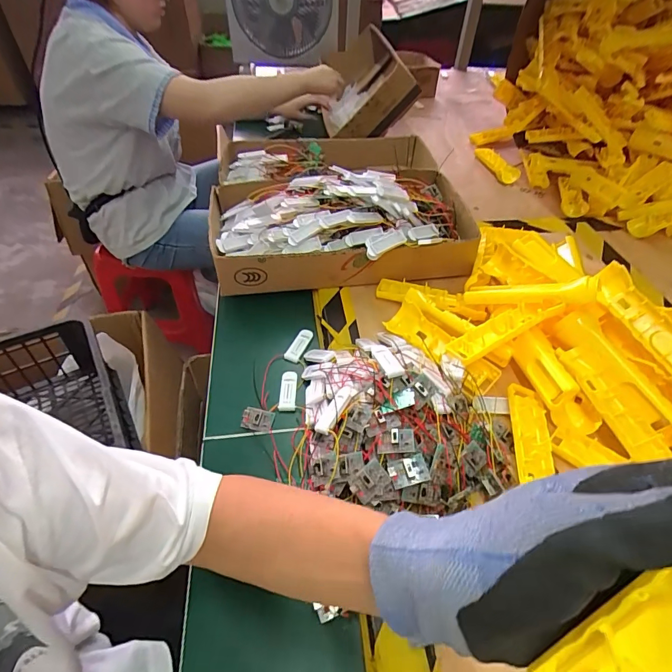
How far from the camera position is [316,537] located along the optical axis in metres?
0.230

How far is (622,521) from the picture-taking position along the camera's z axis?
0.125 meters

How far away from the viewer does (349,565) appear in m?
0.205

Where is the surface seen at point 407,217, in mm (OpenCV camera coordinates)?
(108, -180, 614)

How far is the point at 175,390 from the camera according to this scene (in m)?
1.045

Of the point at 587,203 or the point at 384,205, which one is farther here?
the point at 587,203

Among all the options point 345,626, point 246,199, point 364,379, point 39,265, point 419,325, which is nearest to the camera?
point 345,626

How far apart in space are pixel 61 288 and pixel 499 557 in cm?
204.6

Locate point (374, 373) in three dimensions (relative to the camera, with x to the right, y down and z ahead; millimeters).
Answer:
(44, 43, 464)

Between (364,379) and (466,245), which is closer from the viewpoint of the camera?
(364,379)

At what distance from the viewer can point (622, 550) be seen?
0.123 m

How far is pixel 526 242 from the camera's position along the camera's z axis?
594 mm

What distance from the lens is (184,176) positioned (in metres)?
1.199

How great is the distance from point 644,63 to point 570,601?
0.982 m

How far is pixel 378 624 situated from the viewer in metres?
0.345

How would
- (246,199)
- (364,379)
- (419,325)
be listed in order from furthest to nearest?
(246,199)
(419,325)
(364,379)

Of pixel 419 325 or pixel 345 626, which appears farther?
pixel 419 325

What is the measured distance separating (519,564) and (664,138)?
940mm

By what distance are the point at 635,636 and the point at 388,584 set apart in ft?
0.297

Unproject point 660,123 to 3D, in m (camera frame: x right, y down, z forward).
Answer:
(0.607, -0.398, 0.758)

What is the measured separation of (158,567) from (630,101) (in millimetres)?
1038

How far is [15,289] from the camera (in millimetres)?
1642

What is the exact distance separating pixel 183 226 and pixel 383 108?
60.4cm
